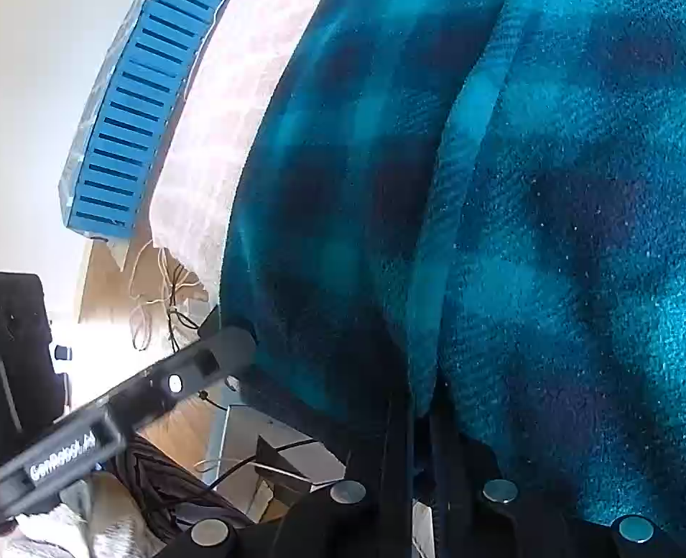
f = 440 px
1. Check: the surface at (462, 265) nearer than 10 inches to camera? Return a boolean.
True
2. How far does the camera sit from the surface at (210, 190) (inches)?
12.4
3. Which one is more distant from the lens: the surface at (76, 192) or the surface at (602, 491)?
surface at (76, 192)
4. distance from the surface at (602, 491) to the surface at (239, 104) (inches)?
12.6
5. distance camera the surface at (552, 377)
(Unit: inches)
3.4
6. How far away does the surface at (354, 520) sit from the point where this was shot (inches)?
2.8
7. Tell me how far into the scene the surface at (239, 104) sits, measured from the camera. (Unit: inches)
12.1
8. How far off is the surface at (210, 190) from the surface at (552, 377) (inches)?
11.2
